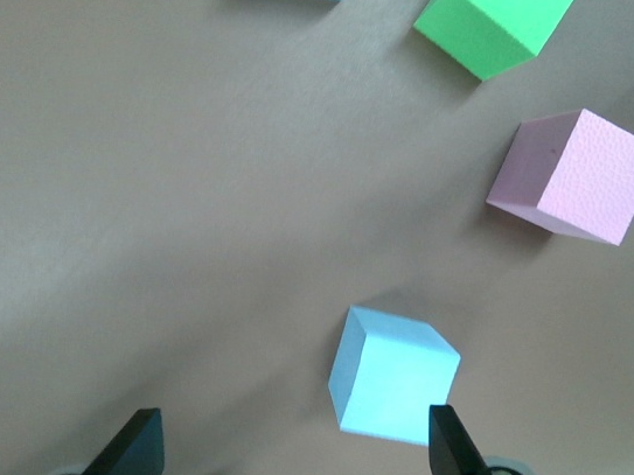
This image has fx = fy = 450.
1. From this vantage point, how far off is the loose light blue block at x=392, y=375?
26.2 centimetres
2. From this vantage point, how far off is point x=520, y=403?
33.7 centimetres
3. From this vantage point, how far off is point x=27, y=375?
29.7 centimetres
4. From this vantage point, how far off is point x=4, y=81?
27.3 centimetres
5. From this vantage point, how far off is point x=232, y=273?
30.2 centimetres
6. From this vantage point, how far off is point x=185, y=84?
28.3 centimetres
